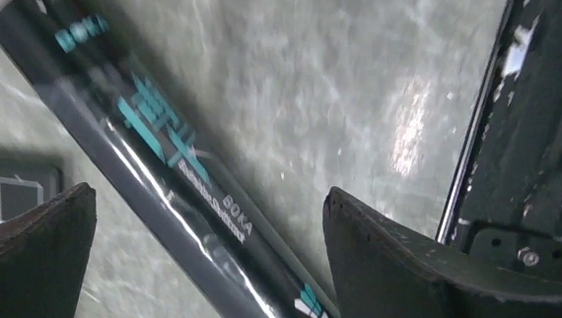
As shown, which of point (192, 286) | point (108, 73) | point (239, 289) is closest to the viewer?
point (108, 73)

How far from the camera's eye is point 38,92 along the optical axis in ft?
0.802

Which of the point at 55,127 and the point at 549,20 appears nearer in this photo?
the point at 549,20

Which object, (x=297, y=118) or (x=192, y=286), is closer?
(x=297, y=118)

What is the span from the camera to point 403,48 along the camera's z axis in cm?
29.2

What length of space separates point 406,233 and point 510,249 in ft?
0.835

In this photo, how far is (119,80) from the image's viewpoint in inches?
9.59

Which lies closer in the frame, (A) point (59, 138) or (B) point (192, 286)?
(A) point (59, 138)

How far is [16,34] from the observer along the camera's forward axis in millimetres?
231

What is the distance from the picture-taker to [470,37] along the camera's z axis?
0.951 ft

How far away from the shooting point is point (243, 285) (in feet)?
0.896

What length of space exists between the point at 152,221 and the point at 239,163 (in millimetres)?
80

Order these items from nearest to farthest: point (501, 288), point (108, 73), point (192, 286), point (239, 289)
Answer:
point (501, 288), point (108, 73), point (239, 289), point (192, 286)

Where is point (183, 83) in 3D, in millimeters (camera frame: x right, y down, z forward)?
(-71, -55, 300)

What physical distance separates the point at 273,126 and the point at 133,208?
113 millimetres

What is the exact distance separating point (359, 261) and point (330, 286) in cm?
23.9

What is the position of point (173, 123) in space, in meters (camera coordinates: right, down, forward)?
(-0.067, -0.022, 0.258)

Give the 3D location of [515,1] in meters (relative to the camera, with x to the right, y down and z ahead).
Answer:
(0.146, -0.100, 0.283)

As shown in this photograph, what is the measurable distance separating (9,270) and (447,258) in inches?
3.58

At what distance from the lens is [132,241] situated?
335mm

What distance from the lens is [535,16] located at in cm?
28.5

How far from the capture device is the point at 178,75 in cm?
29.9

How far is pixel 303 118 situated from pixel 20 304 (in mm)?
237
